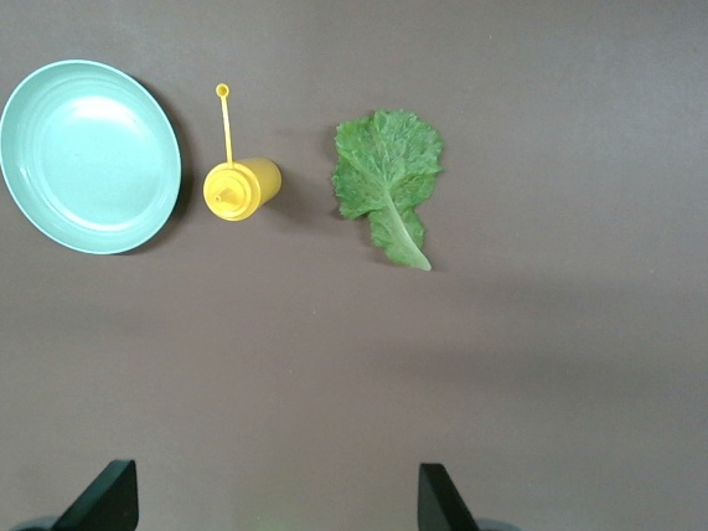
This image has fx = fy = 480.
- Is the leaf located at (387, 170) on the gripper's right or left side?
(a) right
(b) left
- (a)
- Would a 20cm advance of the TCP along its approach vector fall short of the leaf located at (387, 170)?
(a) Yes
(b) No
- (a)
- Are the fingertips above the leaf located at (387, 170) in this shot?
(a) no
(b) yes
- (a)
